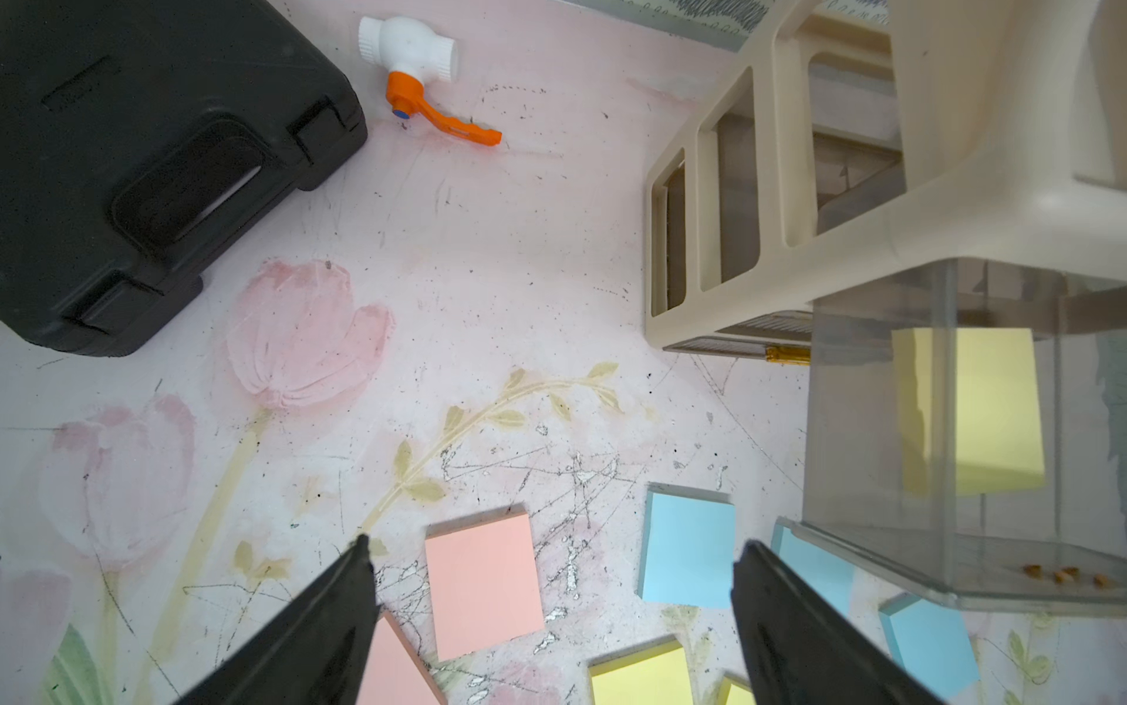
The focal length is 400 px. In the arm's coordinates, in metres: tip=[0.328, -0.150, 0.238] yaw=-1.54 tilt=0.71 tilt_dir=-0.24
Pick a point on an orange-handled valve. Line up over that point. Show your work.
Orange-handled valve: at (405, 89)
Going straight down, the gripper lands at: (493, 474)
Gap right in the picture ≈ -0.079 m
Gap up in the picture ≈ 0.278 m
Picture right, in the arm's axes = (cos(yaw), sin(yaw)) = (cos(-1.54), sin(-1.54)) = (0.031, -1.000)
Picture up, in the arm's axes = (-sin(yaw), cos(yaw)) = (1.000, 0.031)
Move = gap right * picture right + gap up * picture up = -0.079 * (0.031, -1.000) + 0.278 * (1.000, 0.031) = (0.276, 0.088) m
New position = tip + move = (0.328, -0.150) + (0.276, 0.088) = (0.604, -0.062) m
Length of the move = sqrt(0.276^2 + 0.088^2) = 0.290 m
Lined up already (within 0.02 m)? 0.290 >= 0.02, so no
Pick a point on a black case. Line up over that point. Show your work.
Black case: at (166, 104)
Going straight down, the gripper lands at: (493, 474)
Gap right in the picture ≈ -0.208 m
Gap up in the picture ≈ 0.212 m
Picture right, in the arm's axes = (cos(yaw), sin(yaw)) = (cos(-1.54), sin(-1.54)) = (0.031, -1.000)
Picture up, in the arm's axes = (-sin(yaw), cos(yaw)) = (1.000, 0.031)
Move = gap right * picture right + gap up * picture up = -0.208 * (0.031, -1.000) + 0.212 * (1.000, 0.031) = (0.206, 0.215) m
New position = tip + move = (0.328, -0.150) + (0.206, 0.215) = (0.534, 0.065) m
Length of the move = sqrt(0.206^2 + 0.215^2) = 0.298 m
Lined up already (within 0.02 m)? 0.298 >= 0.02, so no
